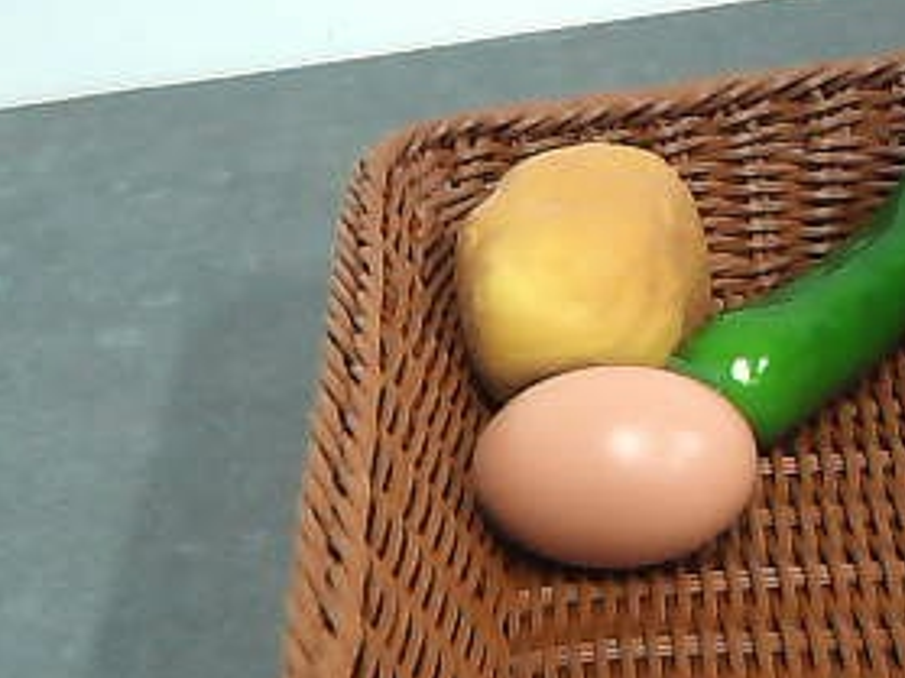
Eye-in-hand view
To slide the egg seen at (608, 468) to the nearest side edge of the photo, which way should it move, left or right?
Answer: Right
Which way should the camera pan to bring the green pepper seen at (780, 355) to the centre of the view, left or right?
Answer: Right
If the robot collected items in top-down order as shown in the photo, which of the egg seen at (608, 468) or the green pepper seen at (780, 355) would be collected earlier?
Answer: The green pepper
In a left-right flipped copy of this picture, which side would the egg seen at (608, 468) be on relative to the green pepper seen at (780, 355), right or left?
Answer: Right
